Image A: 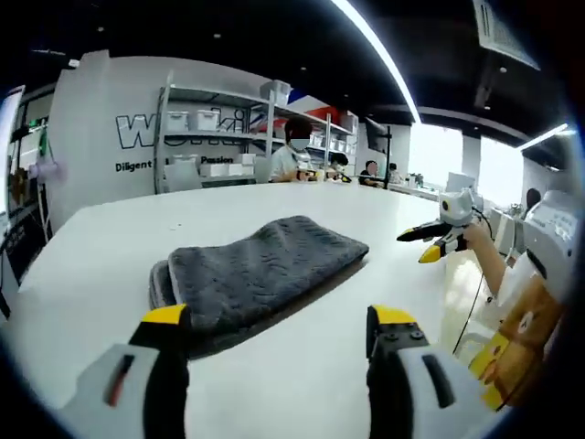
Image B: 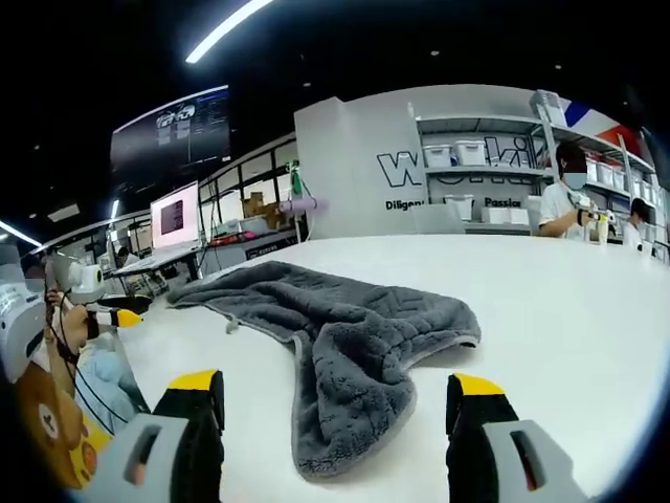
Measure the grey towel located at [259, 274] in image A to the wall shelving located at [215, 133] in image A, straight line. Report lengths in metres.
I get 2.15m.
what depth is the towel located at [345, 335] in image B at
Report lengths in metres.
Its depth is about 0.20m.
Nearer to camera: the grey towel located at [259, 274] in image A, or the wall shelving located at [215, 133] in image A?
The grey towel is in front.
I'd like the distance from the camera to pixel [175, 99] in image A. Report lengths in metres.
About 1.86m.
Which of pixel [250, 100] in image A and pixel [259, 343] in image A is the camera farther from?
Pixel [250, 100] in image A lies farther out.
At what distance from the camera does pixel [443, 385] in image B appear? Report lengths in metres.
Close to 0.17m.
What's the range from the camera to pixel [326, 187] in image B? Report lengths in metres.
2.83m from the camera.
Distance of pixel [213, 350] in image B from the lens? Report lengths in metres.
The depth is 0.28m.
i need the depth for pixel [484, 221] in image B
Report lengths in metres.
Roughly 1.94m from the viewpoint.
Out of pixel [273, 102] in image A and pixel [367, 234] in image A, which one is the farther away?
Pixel [273, 102] in image A is deeper.
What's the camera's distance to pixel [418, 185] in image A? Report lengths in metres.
Somewhere near 3.40m.
